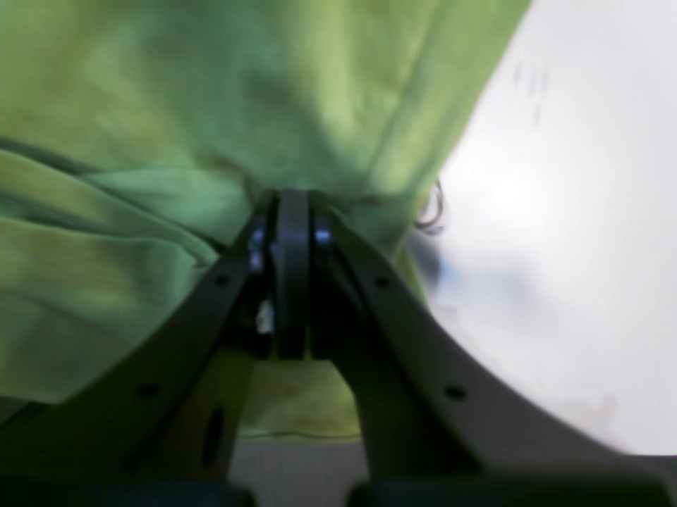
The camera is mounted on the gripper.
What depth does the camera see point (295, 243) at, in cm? Roughly 9.0 cm.
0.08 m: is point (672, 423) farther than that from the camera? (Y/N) Y
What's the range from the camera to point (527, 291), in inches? Its depth is about 5.2 in.
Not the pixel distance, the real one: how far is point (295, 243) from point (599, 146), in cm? Close to 9.2 cm.
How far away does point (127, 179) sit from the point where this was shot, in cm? Roughly 12.2 cm.
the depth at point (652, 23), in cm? Depth: 10.7 cm.
